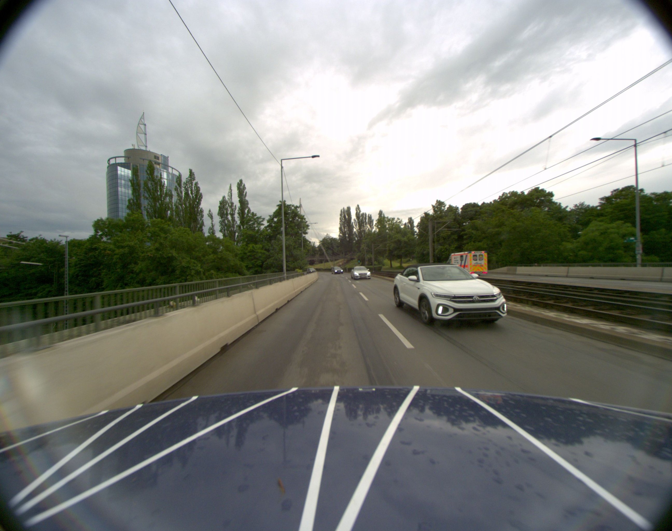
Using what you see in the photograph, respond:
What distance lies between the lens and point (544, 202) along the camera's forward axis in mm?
48812

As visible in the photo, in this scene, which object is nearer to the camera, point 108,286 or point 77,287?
point 108,286

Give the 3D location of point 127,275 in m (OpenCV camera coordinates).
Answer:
(-25.18, 0.91, 28.27)

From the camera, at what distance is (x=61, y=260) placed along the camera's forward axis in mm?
33393

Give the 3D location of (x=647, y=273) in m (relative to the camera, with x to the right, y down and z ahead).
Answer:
(20.49, 0.35, 15.59)

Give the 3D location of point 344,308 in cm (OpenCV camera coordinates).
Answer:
(28, 156, 910)

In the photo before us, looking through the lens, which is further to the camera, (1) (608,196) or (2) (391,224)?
(2) (391,224)

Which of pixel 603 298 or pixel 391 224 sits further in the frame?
pixel 391 224

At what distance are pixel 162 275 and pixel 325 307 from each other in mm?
26013

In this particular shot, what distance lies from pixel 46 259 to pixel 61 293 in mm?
5112

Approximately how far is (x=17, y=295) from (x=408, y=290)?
50.4 metres

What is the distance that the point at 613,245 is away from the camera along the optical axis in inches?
916

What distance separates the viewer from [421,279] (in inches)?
351

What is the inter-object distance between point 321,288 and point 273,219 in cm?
4487

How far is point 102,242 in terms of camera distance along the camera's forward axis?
1213 inches

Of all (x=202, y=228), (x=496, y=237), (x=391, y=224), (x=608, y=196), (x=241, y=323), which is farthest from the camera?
(x=391, y=224)

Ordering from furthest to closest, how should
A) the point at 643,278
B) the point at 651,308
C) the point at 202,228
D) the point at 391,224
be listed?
the point at 391,224 → the point at 202,228 → the point at 643,278 → the point at 651,308

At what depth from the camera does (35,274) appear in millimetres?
30907

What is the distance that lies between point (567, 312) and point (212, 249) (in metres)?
32.8

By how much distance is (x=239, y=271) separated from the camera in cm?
3805

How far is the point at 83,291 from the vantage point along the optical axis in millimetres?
29782

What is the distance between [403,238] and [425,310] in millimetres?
60312

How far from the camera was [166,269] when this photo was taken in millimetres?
26774
